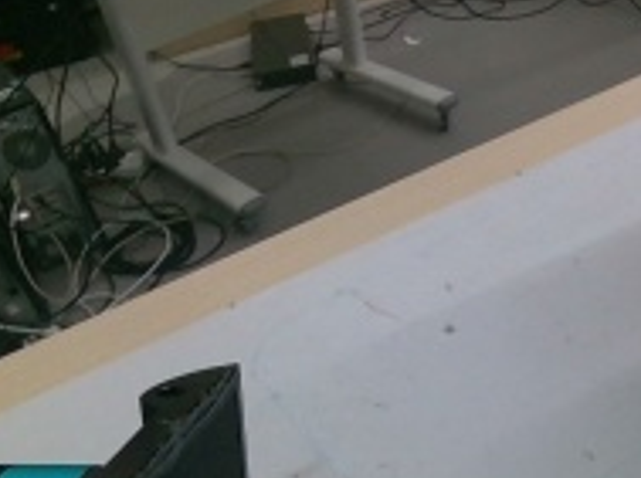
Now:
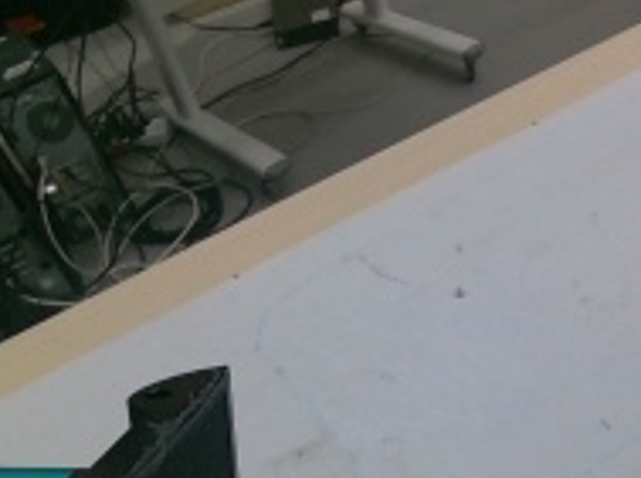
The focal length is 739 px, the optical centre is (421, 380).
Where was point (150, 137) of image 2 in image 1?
[125, 169]
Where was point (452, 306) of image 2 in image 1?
[443, 341]
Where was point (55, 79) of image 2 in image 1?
[34, 108]
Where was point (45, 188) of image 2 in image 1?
[18, 214]
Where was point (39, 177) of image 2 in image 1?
[11, 204]
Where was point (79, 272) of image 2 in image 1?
[47, 300]
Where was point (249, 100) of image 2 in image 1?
[225, 137]
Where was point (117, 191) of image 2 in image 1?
[89, 221]
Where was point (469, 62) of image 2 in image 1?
[443, 113]
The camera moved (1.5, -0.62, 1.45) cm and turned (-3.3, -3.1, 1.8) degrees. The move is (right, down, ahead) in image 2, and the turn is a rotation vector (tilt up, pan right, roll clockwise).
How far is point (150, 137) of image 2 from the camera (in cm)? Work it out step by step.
Same point in image 1: (125, 169)
Lens distortion: small
With the camera's turn undone = (125, 169) rotated by (3.3, 3.1, -1.8) degrees = (159, 136)
Disparity in x = 159 - 150 = 9 px, too small to triangulate
Estimated depth ≈ 177.2 cm
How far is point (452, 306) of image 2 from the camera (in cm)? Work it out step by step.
Same point in image 1: (443, 341)
Lens distortion: small
With the camera's turn undone = (443, 341) rotated by (3.3, 3.1, -1.8) degrees = (481, 297)
Disparity in x = 481 - 452 = 29 px
Pixels from centre = 481 - 421 = 60 px
Depth = (focal length · move right - pixels from centre · move ahead) / disparity = (739 · 1.5 - 60 · 1.45) / 29 = (1108.5 - 87) / 29 = 1021.5 / 29 = 35.2 cm
